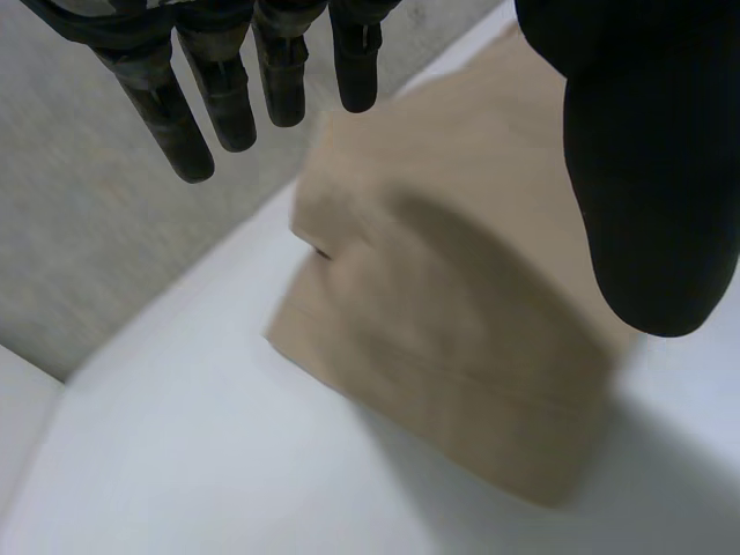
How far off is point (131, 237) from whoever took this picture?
647 millimeters from the camera.

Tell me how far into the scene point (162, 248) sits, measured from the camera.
Its depth is about 666 millimeters.

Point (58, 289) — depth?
It's 636 millimeters away.

